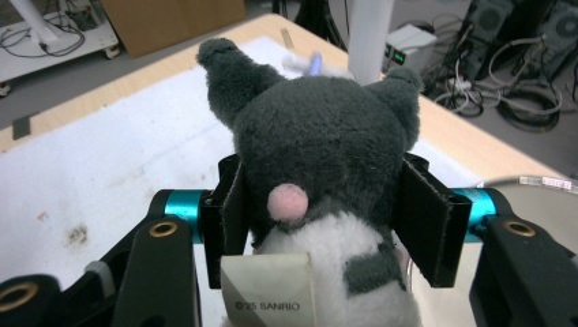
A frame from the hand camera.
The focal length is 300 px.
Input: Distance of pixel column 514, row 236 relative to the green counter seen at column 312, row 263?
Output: not visible
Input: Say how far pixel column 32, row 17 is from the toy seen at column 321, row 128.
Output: approx. 222.9 cm
